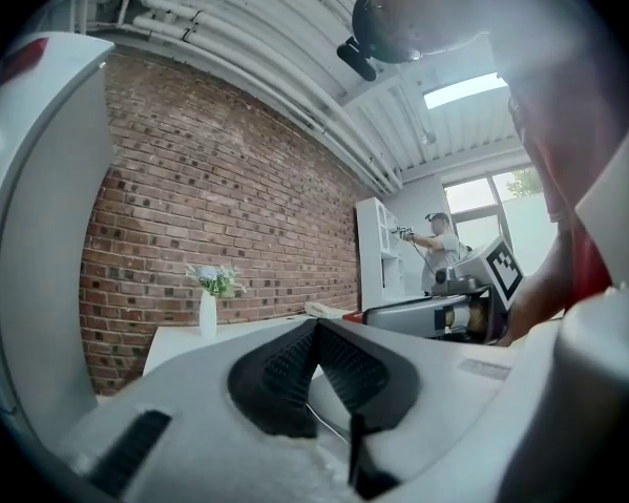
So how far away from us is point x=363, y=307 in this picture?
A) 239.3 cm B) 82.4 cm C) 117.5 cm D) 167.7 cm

D

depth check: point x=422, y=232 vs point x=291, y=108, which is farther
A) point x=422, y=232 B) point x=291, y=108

A

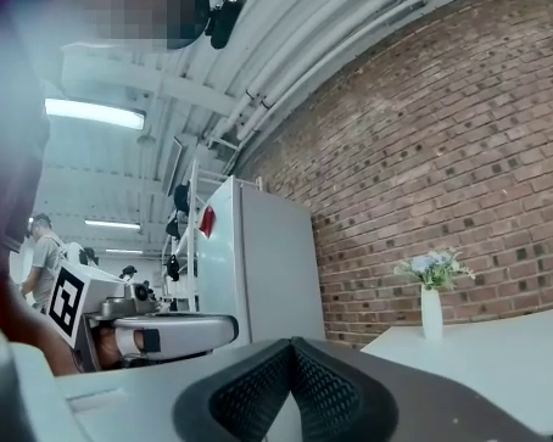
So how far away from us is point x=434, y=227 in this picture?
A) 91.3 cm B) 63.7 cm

B

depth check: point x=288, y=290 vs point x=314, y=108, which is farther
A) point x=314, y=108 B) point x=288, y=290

A

